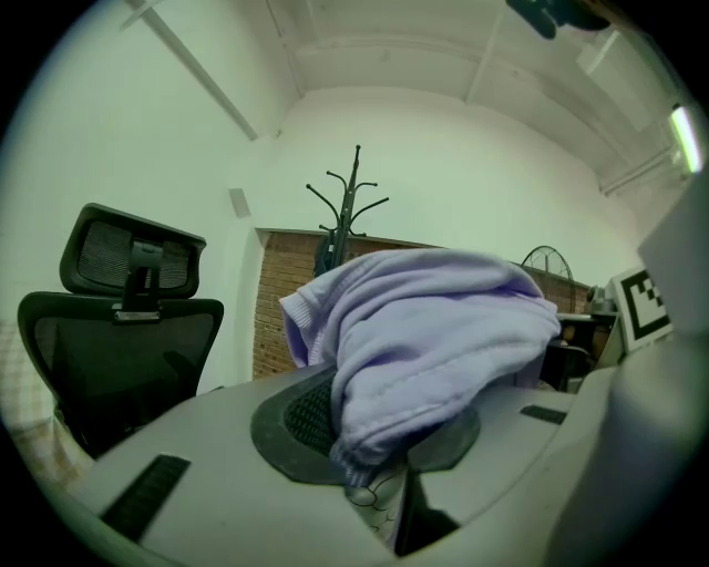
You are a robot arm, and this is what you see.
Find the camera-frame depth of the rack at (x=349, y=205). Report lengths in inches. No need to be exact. 28 in
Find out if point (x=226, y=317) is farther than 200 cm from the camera no
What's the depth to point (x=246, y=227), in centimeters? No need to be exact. 107 cm
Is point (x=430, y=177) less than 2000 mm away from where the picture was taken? yes
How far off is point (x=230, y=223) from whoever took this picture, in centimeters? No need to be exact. 103 cm
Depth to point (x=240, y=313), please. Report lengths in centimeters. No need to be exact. 110 cm
